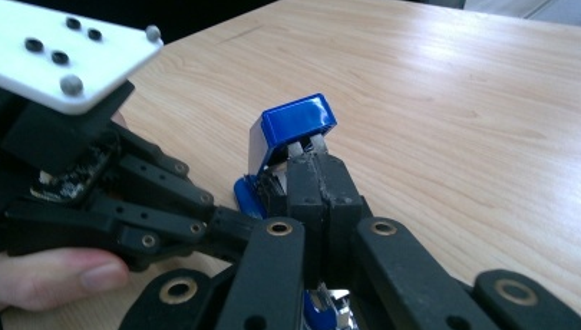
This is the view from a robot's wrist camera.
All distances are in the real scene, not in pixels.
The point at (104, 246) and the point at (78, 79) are 71 mm apart.
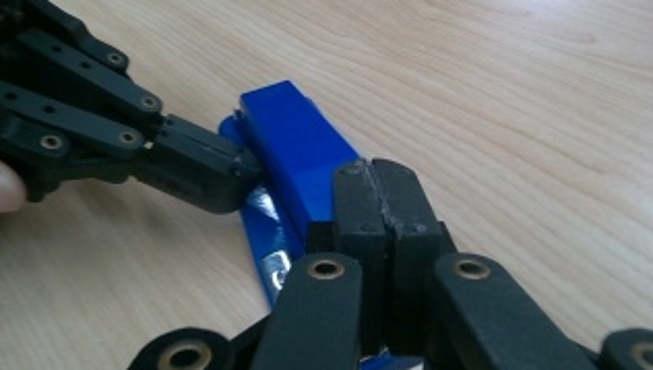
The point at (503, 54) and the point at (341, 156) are 143 mm apart.
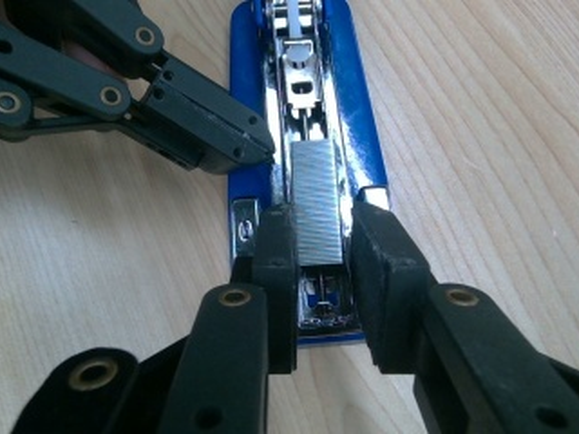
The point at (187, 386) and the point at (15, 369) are 124 mm apart.
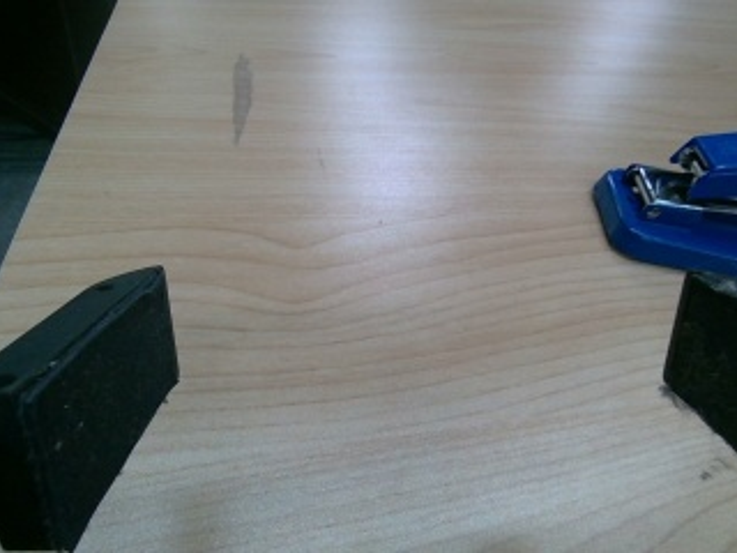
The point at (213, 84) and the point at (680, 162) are 209 mm apart.
